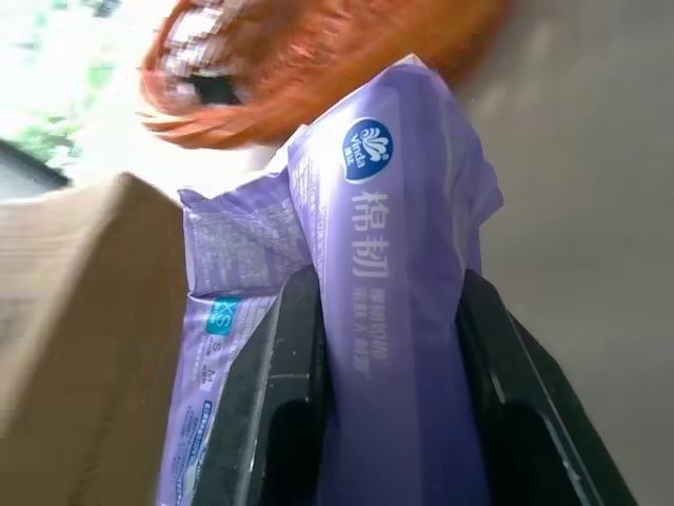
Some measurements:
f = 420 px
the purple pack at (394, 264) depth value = 0.066 m
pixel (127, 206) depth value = 0.213 m
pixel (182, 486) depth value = 0.105 m
